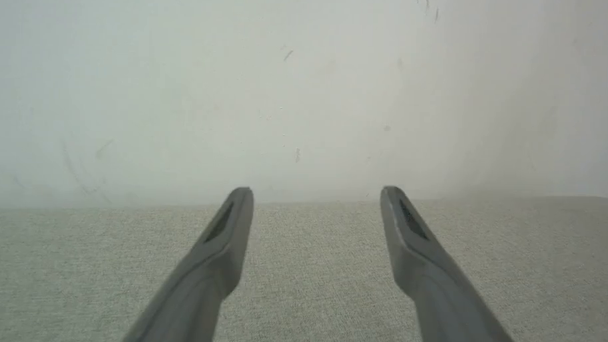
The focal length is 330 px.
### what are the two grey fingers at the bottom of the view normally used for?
grabbing and holding things

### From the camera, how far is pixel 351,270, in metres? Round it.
0.22 m

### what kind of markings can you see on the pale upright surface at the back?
it has a few small dark scuffs and faint smudges scattered over it.

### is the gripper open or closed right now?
it's open, with a wide gap between the two fingers.

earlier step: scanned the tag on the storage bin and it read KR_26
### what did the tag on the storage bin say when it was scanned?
the tag on the bin read KR_26.

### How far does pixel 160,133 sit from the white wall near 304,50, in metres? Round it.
0.19 m

